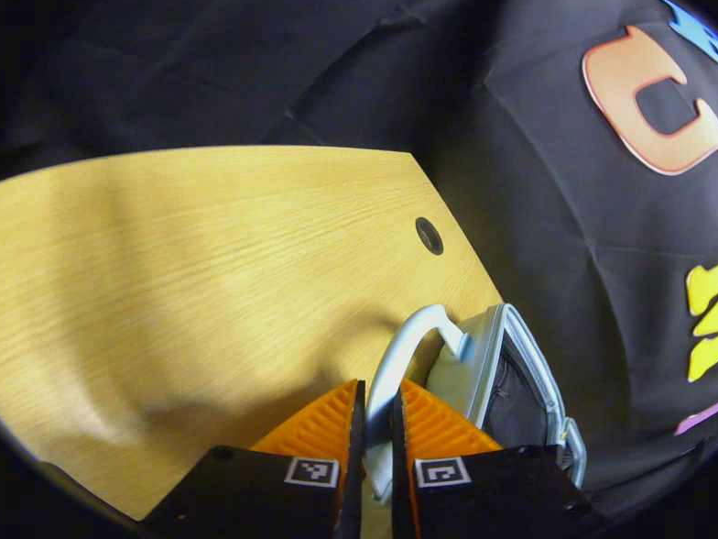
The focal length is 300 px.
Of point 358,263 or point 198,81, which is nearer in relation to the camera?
point 358,263

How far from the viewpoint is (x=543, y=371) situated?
0.235m

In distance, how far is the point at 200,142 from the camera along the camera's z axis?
1.288ft

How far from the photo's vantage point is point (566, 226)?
33.6cm

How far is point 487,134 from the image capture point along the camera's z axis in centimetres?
34.5

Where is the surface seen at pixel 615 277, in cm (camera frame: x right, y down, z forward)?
(38.9, 2.0, 31.6)

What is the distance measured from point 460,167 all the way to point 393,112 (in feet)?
0.492

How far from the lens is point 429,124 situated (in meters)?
0.387

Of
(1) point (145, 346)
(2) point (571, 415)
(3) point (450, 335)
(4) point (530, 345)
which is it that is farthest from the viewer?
(2) point (571, 415)

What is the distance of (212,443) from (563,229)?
0.459 metres

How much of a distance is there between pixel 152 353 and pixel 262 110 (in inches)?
17.55

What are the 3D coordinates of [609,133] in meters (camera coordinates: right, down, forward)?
(0.348, -0.215, 0.248)

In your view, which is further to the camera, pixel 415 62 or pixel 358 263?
pixel 415 62

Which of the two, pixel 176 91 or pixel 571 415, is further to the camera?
pixel 571 415

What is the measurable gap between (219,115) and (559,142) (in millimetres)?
511

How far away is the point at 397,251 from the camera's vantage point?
0.249m

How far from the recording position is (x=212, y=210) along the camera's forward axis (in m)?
0.132

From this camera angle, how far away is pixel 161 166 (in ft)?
0.375

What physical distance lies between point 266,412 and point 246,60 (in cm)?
45.3

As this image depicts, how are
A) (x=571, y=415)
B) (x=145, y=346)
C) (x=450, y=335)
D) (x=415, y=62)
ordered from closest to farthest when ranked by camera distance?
(x=145, y=346) → (x=450, y=335) → (x=415, y=62) → (x=571, y=415)

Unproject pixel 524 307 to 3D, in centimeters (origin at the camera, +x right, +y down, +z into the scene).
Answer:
(27.1, 7.5, 42.1)

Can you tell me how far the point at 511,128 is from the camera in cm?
32.2

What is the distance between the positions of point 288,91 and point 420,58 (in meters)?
0.215
